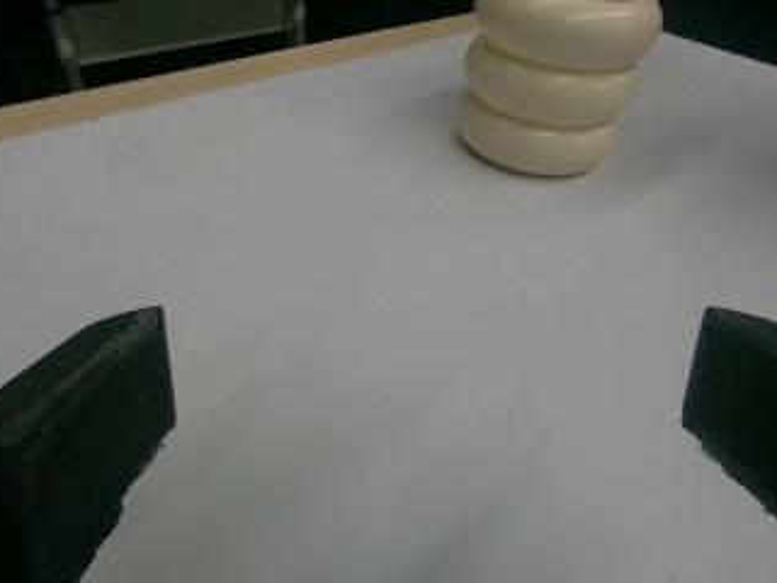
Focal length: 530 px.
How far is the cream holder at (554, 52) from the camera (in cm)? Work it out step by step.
Physical size ≈ 9.3 cm
Edge pixels: (469, 87), (634, 87)
Apparent size = 634 - 469 = 165 px
Distance from the camera = focal length * physical size / apparent size = 530 * 9.3 / 165 = 29.9 cm
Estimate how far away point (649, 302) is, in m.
0.252
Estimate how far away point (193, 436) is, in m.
0.179
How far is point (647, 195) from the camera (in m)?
0.326
